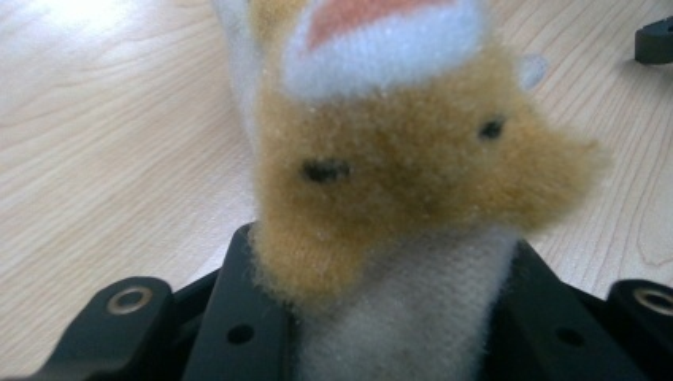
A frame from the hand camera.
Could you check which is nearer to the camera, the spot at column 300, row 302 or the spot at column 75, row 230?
the spot at column 300, row 302
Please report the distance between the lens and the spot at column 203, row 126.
approx. 0.15 m
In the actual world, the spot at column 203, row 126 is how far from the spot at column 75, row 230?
approx. 0.06 m
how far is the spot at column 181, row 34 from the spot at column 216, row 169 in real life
approx. 0.07 m
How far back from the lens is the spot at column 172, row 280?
approx. 0.13 m
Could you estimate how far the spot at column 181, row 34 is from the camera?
approx. 0.16 m
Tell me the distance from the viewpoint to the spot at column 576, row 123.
approx. 0.16 m
